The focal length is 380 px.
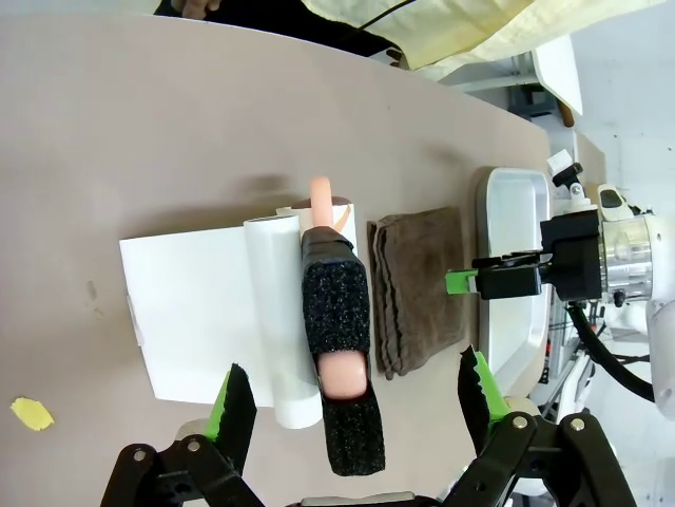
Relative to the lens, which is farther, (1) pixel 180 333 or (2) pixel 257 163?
(2) pixel 257 163

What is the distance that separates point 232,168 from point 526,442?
0.233 meters

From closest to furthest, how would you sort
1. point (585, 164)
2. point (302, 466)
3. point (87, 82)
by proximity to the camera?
point (87, 82) → point (302, 466) → point (585, 164)

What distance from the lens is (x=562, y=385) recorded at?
179.2 centimetres

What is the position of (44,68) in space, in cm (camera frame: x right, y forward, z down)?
(-17.2, 14.7, -11.8)

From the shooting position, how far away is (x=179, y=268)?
0.633 ft

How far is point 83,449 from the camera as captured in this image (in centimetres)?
18.1

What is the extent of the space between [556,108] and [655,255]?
3271mm

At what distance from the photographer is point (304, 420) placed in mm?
188

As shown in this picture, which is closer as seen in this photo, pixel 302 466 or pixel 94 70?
pixel 94 70

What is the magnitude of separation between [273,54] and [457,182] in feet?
0.936

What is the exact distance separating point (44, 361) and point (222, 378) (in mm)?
108

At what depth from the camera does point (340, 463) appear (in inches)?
4.90

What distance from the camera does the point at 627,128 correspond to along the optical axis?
97.15 inches

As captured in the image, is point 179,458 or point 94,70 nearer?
point 179,458

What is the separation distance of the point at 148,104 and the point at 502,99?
3079 mm

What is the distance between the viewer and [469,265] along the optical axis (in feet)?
1.616

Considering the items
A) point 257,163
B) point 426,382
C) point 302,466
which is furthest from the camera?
point 426,382

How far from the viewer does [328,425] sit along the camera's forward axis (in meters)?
0.124

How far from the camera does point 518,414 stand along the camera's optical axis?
97 mm

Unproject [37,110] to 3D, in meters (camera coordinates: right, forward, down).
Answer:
(-0.172, 0.150, -0.091)

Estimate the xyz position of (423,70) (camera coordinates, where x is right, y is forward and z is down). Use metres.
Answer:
(0.095, 0.408, -0.243)

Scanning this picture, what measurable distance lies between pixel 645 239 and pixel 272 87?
335 millimetres
